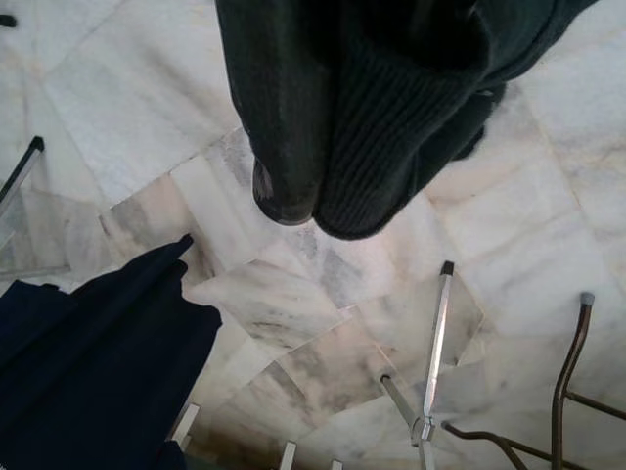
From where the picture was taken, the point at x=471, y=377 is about 1040 millimetres away.
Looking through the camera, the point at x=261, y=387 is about 1262 millimetres away.
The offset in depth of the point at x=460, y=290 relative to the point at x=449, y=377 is -148 millimetres.
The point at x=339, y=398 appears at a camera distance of 1208 millimetres.
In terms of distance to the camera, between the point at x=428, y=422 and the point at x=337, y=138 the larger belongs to the point at x=428, y=422.
